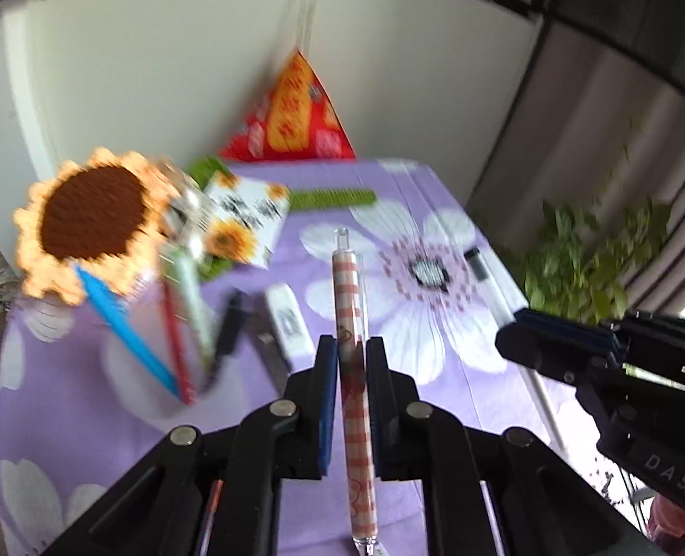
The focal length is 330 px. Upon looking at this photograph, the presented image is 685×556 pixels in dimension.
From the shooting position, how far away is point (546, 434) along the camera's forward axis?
23.1 centimetres

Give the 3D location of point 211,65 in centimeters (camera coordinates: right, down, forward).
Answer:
(-22.9, -36.0, 43.4)

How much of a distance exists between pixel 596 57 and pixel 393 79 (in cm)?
49.6

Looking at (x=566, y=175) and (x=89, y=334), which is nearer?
(x=89, y=334)

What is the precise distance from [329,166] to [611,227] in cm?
57.2

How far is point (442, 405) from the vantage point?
0.811 ft

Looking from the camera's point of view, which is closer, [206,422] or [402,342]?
[206,422]

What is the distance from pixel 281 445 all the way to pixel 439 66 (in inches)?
28.16

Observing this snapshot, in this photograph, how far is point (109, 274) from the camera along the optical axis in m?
0.23

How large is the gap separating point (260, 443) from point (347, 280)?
3.02 inches

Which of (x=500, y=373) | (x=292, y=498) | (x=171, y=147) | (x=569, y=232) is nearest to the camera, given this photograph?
(x=292, y=498)

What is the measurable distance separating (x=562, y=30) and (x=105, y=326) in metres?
1.02

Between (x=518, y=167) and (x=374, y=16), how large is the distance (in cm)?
55.4

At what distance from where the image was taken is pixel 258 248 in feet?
0.97

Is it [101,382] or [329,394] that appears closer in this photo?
[329,394]

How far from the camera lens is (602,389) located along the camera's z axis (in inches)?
3.13

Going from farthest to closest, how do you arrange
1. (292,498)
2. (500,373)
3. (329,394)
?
1. (500,373)
2. (292,498)
3. (329,394)

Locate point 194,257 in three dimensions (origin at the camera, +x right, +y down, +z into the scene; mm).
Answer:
(-126, -16, 256)

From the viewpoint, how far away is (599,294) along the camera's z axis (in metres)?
0.49

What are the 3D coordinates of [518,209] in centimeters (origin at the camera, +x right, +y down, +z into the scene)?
(48.3, -18.7, 78.7)

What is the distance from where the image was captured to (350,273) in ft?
0.43

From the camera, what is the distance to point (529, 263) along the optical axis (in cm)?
51.3

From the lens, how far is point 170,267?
5.76 inches
